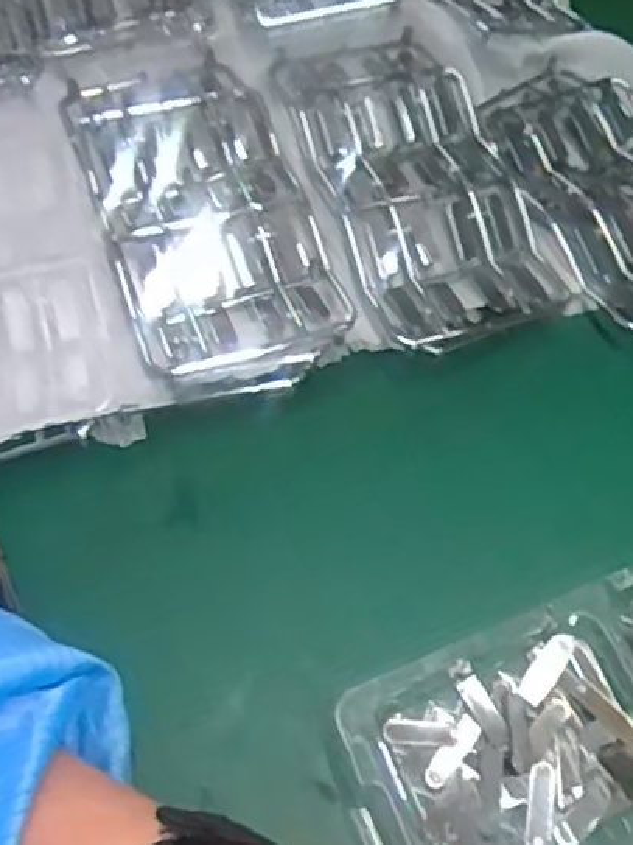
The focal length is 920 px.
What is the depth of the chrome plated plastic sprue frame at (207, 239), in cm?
43.1
